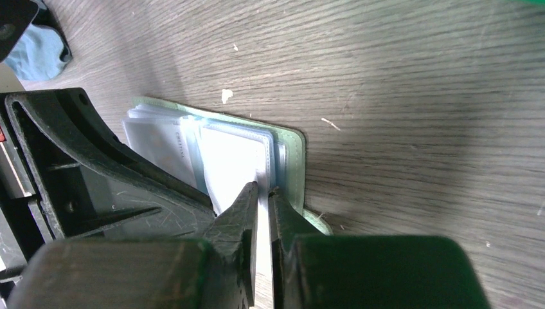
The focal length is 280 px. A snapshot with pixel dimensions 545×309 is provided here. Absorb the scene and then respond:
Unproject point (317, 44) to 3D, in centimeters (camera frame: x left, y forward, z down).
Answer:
(-1.9, 10.9, -4.5)

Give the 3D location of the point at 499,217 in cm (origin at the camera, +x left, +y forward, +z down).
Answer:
(-7.5, 9.0, 2.0)

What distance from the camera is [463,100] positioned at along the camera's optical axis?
0.278 ft

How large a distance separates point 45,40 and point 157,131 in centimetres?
21.3

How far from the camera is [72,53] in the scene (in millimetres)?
283

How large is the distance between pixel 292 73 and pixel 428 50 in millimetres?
53

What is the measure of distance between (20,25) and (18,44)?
0.878ft

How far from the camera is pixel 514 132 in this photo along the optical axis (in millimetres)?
80

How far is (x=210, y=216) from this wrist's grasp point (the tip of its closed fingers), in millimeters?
49

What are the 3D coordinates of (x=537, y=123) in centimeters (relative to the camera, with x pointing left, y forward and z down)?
(-7.4, 7.6, -1.0)

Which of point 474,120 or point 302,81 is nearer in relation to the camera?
point 474,120

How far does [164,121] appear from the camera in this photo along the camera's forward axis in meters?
0.189

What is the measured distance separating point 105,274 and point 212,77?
139 millimetres

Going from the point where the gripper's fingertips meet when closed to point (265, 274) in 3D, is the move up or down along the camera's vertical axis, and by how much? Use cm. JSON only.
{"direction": "down", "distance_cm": 6.3}

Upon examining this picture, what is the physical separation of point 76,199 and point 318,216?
13.2 centimetres

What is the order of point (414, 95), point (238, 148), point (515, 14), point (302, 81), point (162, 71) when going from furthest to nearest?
point (162, 71)
point (238, 148)
point (302, 81)
point (414, 95)
point (515, 14)

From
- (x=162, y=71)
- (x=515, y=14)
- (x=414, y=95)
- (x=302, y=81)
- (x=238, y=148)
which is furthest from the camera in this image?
(x=162, y=71)

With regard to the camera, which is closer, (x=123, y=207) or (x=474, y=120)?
(x=474, y=120)

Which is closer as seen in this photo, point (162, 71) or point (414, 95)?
point (414, 95)

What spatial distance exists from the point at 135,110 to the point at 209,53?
0.104 metres

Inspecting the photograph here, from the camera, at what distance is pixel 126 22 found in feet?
0.638

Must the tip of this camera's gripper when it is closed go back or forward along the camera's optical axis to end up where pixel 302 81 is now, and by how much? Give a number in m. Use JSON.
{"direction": "back", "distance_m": 0.030}

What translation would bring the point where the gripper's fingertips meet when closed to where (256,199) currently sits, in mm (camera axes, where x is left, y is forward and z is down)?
(3, -25, 0)

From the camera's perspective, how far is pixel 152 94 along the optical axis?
207 mm

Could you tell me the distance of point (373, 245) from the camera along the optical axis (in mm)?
34

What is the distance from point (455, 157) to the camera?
3.61 inches

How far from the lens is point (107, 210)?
15.9 cm
